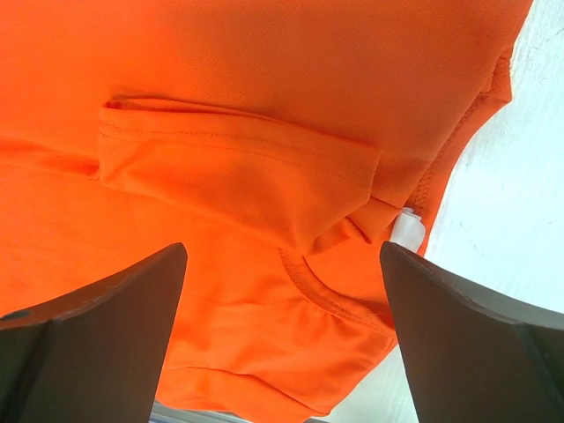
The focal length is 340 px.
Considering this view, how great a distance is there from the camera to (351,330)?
23.8 cm

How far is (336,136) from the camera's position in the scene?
163 millimetres

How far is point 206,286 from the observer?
25.2cm

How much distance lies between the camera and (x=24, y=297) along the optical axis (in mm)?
337

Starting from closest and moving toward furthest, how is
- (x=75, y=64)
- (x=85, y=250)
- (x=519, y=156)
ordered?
(x=519, y=156) < (x=75, y=64) < (x=85, y=250)

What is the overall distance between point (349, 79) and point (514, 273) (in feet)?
0.460

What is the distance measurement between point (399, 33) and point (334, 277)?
0.462ft

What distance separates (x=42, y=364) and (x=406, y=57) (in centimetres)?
15.0

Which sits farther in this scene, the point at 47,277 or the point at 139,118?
the point at 47,277

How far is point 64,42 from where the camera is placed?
18.0 cm

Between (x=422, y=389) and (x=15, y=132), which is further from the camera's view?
(x=15, y=132)

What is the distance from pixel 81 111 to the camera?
19.9 centimetres

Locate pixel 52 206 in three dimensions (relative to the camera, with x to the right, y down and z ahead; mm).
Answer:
(-172, -7, 255)

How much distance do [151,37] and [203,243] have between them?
0.406 feet

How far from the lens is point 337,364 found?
0.260m

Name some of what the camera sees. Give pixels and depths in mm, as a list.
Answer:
- shirt (264, 88): 161 mm
- white label (408, 231): 180 mm

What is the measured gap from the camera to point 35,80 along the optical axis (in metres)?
0.198

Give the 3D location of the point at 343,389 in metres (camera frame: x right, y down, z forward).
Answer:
(0.047, 0.136, 0.268)
